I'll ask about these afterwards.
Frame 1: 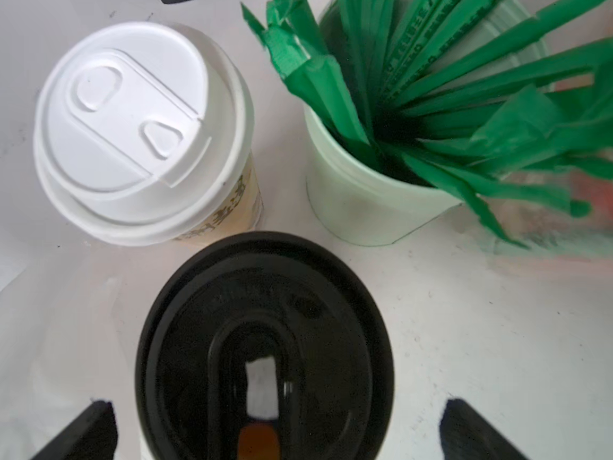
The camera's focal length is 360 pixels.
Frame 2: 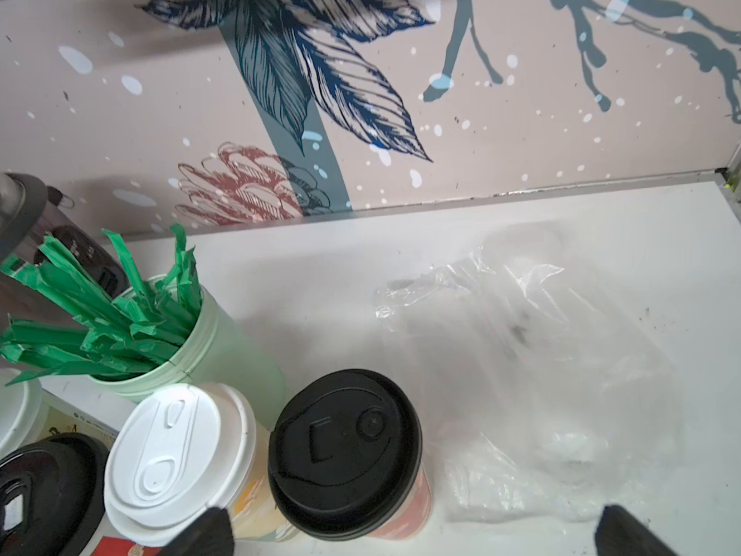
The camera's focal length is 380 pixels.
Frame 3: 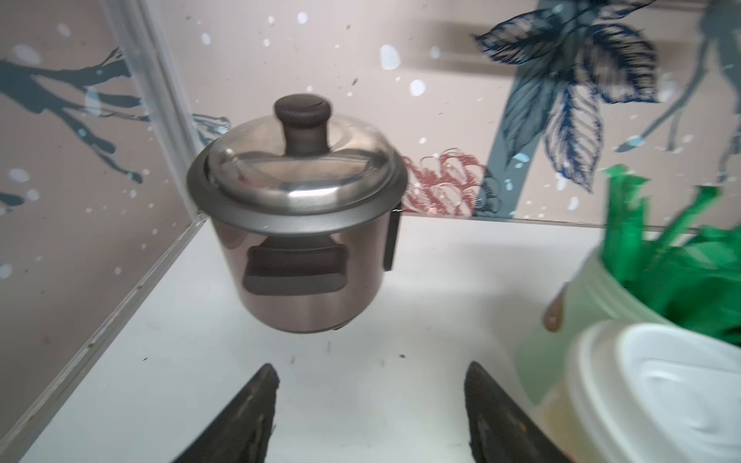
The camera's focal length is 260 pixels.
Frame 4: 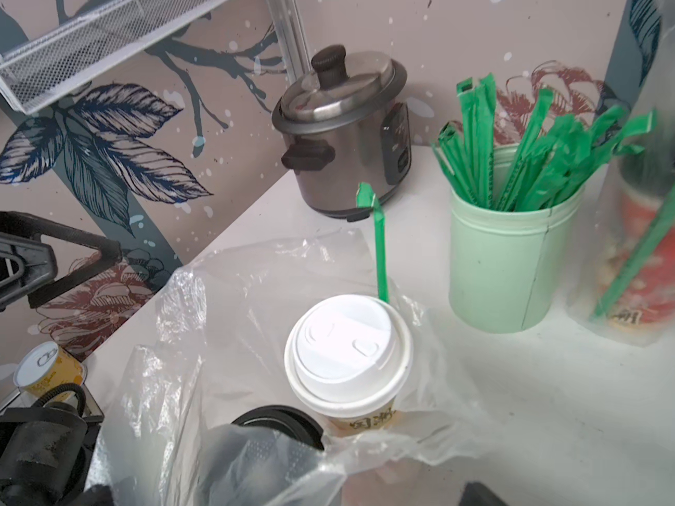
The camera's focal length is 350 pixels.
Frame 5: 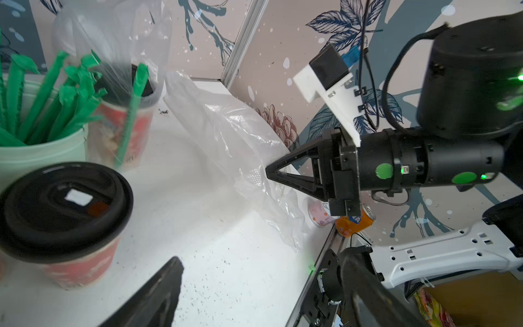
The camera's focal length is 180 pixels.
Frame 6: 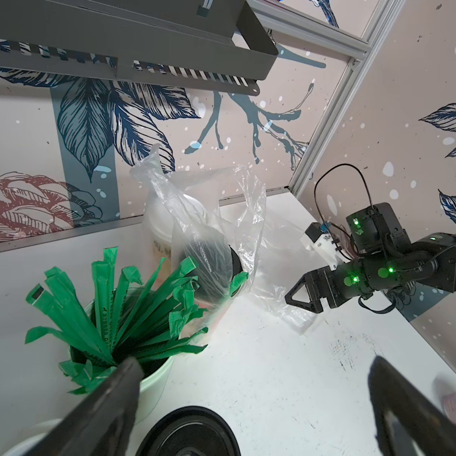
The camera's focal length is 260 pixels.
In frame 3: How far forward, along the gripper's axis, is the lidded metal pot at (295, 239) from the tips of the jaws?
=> Approximately 11.1 centimetres.
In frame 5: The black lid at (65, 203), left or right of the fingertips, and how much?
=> Approximately 16.4 centimetres to the left.
